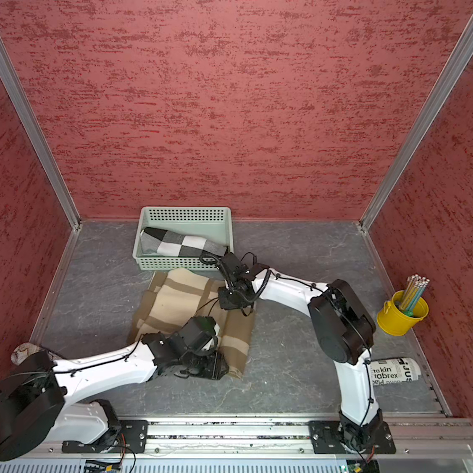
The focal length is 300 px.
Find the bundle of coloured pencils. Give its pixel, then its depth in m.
(417, 284), 0.841 m
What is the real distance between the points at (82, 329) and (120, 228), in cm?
42.8
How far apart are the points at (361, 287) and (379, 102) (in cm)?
58.5
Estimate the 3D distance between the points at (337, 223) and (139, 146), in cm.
81.8
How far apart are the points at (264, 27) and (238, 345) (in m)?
0.833
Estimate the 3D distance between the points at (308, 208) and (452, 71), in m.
0.573
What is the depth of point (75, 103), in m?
0.900
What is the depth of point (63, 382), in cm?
44.6
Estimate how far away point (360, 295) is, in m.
1.031
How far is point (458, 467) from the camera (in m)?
0.739
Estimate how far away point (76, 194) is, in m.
1.176
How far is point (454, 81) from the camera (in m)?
0.827
